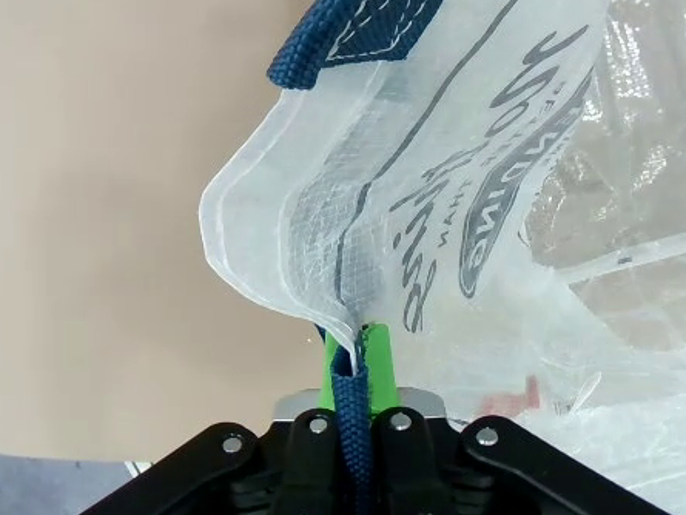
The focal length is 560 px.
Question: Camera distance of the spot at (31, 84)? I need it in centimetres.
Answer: 32.3 centimetres

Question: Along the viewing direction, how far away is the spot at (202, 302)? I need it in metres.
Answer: 0.375 metres

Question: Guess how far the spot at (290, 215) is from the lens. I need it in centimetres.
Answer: 12.4 centimetres

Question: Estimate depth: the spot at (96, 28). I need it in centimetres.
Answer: 30.9 centimetres

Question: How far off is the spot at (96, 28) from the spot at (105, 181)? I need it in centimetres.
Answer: 10.0 centimetres

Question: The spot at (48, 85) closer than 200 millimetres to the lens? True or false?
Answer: false

